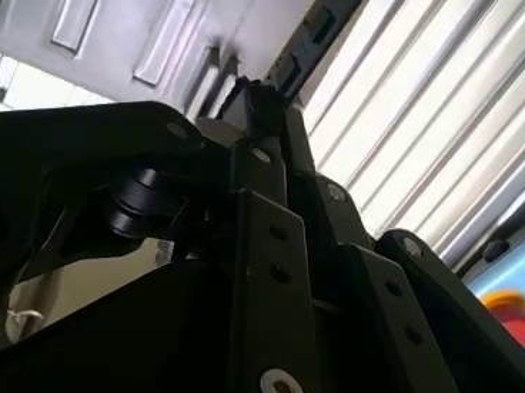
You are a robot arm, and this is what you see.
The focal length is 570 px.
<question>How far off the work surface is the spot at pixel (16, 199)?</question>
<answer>Its height is 21.2 cm.</answer>
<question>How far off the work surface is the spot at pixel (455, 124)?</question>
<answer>Its height is 0.0 cm.</answer>
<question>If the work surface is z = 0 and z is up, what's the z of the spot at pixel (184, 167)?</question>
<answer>It's 18.9 cm up.</answer>
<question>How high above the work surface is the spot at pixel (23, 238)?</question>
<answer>Its height is 21.8 cm.</answer>
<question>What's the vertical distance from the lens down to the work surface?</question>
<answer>The camera is at 27.7 cm.</answer>
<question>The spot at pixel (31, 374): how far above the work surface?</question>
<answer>It's 23.4 cm up.</answer>
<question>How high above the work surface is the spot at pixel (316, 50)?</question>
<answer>It's 12.8 cm up.</answer>
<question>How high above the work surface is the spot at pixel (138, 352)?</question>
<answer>Its height is 22.7 cm.</answer>
